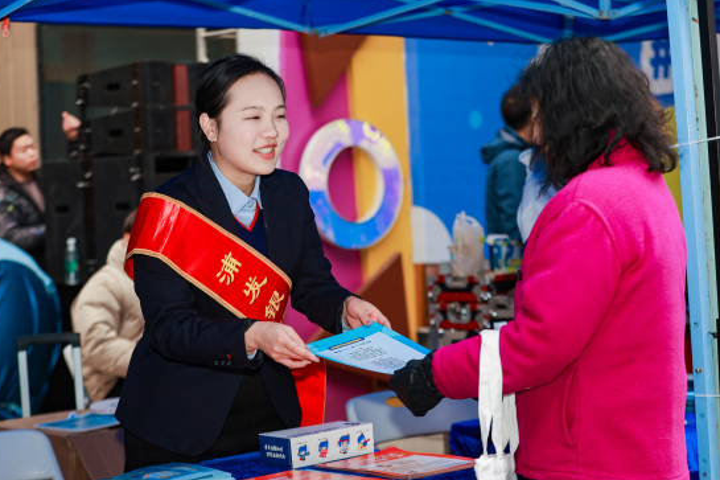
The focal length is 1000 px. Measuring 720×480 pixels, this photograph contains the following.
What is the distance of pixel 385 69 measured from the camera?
6716 mm

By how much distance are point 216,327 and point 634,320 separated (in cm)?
92

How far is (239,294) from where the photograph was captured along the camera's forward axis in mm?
2385

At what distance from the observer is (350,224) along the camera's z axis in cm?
643

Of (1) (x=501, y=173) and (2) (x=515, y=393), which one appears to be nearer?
(2) (x=515, y=393)

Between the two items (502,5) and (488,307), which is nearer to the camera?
(502,5)

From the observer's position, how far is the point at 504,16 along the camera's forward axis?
15.3 ft

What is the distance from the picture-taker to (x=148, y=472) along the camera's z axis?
7.31 ft

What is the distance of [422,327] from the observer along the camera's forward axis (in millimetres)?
6733

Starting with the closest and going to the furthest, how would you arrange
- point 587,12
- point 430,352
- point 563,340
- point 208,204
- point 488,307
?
point 563,340
point 430,352
point 208,204
point 587,12
point 488,307

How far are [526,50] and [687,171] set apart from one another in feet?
17.2

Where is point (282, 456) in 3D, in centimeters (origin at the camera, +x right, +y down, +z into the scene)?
(-18, 49, 226)

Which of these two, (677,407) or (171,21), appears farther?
(171,21)

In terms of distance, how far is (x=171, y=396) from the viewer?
91.3 inches

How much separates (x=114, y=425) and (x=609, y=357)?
2563 mm

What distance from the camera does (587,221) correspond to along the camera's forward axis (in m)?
1.70

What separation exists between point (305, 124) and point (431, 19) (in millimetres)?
1776

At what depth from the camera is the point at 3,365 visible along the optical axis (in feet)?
18.9

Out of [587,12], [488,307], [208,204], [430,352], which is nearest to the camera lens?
[430,352]

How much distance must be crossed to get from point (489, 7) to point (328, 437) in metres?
2.85

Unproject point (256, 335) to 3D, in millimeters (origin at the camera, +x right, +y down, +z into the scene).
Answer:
(-222, 204, 2156)

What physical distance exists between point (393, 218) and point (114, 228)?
5.95ft

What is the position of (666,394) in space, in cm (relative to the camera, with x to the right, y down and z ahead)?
(54, 27, 176)
